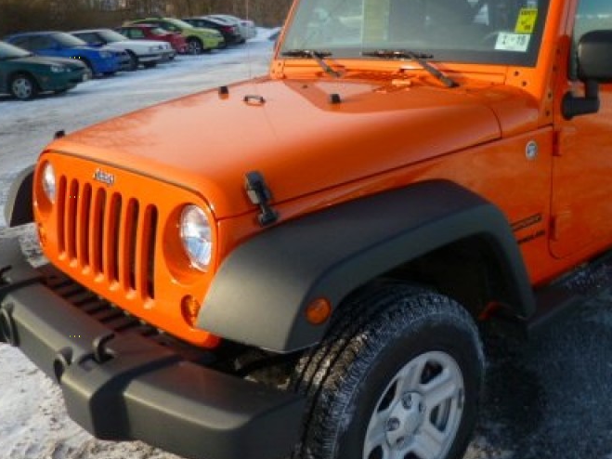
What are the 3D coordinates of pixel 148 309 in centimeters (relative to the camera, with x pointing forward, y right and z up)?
(228, -51, -26)

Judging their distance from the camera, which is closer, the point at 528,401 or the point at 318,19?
the point at 528,401

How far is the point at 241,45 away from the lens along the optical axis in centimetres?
3188

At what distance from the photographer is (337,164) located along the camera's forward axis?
2234mm

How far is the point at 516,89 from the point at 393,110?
0.57 m

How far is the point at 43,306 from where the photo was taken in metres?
2.58

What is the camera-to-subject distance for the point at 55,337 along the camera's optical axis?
7.76ft

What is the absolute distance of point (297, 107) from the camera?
279 cm

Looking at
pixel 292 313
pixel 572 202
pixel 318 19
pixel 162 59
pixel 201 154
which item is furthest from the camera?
pixel 162 59

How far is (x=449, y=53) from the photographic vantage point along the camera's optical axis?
3.03 meters

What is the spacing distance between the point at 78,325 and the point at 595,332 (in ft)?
9.03

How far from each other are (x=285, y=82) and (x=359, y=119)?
106 cm

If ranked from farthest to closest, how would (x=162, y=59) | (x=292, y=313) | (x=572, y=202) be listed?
(x=162, y=59) → (x=572, y=202) → (x=292, y=313)

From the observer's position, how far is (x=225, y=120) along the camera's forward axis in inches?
107

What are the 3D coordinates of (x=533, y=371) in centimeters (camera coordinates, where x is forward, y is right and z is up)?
(338, 114, -71)

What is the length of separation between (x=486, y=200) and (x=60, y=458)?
204 centimetres

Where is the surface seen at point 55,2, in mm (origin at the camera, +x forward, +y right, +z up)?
(32853, -11580, 10542)

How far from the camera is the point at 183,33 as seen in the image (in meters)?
27.0

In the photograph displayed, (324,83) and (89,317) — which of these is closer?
(89,317)

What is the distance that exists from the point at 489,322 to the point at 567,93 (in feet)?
3.34

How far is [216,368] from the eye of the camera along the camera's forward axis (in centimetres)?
231

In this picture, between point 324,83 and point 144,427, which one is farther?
point 324,83

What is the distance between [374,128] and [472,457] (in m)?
1.42
